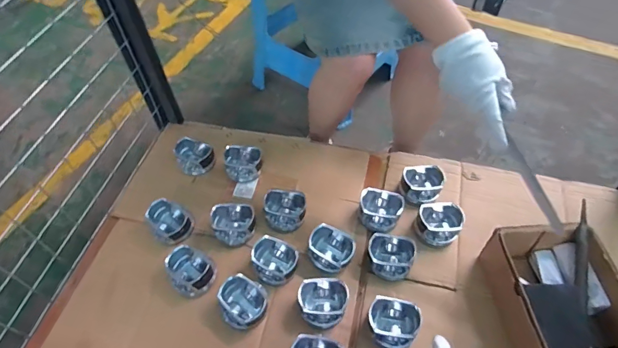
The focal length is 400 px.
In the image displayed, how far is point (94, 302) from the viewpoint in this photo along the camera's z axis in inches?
25.74

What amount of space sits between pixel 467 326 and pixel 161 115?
2.433 ft

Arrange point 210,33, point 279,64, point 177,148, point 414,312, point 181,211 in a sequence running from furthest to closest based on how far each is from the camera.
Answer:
1. point 210,33
2. point 279,64
3. point 177,148
4. point 181,211
5. point 414,312

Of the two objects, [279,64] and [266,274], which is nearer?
[266,274]

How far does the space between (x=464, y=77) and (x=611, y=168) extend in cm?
77.5

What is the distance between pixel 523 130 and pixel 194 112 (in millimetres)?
1051

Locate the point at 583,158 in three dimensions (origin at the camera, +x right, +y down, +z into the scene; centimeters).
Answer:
(76.0, -4.3, 109.8)

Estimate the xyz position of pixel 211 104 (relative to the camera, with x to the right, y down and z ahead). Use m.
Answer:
(-0.295, -0.209, 1.200)

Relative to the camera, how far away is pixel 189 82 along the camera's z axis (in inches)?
51.35

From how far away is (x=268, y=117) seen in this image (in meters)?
1.173

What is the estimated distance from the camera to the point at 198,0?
1.557 m

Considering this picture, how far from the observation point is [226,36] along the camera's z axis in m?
1.466

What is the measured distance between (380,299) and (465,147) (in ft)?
2.086

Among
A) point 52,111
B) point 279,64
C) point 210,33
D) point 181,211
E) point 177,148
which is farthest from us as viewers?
point 210,33

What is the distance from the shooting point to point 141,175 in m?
0.831

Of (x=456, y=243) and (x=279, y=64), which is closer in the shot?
(x=456, y=243)

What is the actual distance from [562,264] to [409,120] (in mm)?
396

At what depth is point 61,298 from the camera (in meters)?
0.668

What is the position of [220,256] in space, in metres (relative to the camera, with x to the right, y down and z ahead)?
(-0.155, 0.145, 0.695)

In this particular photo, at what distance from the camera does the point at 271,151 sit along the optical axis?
835mm

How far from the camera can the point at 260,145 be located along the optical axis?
85.0 cm

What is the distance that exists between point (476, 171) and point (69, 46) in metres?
1.441

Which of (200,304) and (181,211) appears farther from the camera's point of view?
(181,211)
